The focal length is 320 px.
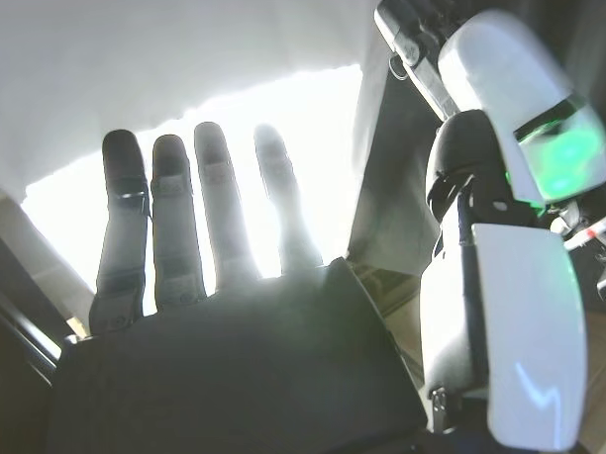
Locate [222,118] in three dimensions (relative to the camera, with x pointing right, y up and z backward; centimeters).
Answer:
(-9.6, 13.0, -38.1)

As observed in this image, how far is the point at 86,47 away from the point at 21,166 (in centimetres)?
13.2

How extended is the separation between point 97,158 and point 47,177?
5.2 centimetres

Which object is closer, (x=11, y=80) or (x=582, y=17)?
(x=11, y=80)

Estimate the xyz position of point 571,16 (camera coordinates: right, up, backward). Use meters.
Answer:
(0.410, 0.323, -0.452)

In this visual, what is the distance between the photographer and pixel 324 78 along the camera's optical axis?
43.1cm

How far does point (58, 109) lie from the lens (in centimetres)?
29.7

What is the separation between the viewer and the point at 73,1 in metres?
0.27

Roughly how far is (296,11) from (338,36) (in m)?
0.07

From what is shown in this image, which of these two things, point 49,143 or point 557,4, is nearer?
point 49,143

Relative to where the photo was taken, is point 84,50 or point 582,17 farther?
point 582,17

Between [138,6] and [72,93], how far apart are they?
0.10m

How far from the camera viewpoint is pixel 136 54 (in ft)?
1.02

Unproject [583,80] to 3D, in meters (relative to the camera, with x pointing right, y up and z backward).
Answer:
(0.435, 0.229, -0.461)

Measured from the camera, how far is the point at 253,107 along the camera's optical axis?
15.60 inches

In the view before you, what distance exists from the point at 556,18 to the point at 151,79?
23.20 inches

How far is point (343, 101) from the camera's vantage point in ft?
1.53

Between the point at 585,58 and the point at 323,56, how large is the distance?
41.0cm

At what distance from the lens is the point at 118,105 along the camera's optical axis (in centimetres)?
32.1

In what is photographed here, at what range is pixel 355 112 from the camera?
1.612 feet

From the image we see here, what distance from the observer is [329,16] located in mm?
399
